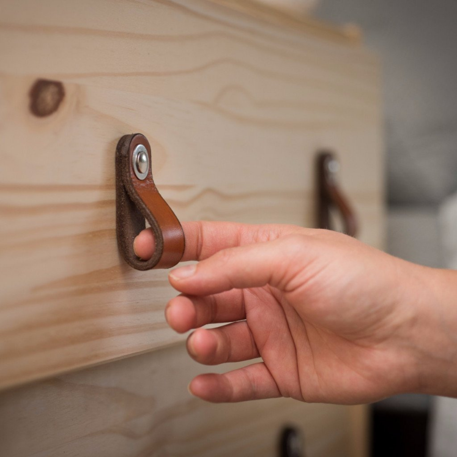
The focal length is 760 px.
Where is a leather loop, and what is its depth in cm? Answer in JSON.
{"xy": [143, 208], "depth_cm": 36.2}
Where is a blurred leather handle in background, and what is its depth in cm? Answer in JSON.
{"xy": [332, 195], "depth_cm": 52.4}
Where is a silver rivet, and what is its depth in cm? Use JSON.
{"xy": [140, 161], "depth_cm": 37.2}
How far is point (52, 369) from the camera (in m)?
0.34
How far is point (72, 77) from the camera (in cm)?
35.0
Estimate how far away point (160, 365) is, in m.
0.44
